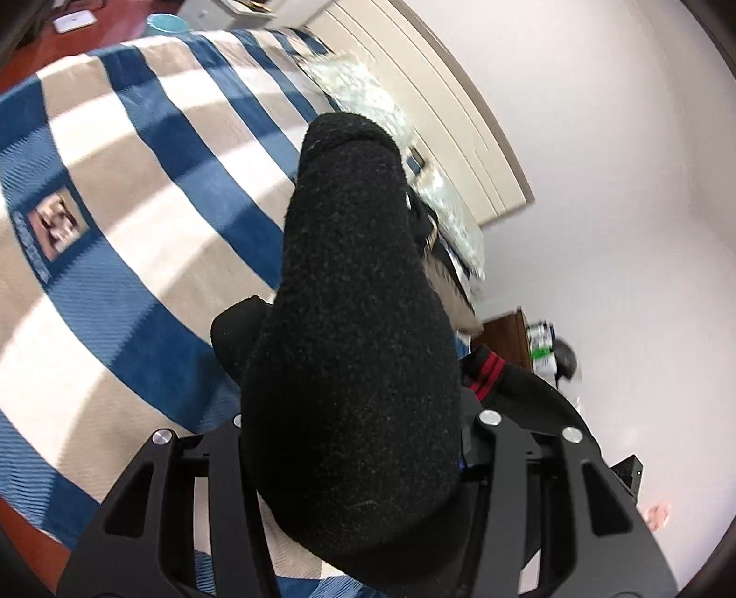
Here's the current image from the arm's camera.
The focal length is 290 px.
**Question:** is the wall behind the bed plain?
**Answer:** Yes, it's plain.

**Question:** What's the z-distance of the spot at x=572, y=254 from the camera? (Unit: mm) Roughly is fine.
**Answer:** 1736 millimetres

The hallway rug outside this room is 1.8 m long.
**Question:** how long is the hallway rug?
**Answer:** 1.8 m

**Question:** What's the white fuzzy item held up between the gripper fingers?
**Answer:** The fuzzy item in the gripper is black, not white, and looks like a piece of fabric or clothing.

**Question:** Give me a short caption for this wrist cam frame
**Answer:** Gripper holding dark cloth in a bedroom

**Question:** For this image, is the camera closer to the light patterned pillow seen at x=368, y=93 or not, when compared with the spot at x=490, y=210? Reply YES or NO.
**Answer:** YES

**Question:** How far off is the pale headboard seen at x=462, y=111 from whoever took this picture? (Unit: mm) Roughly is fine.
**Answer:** 1280 millimetres

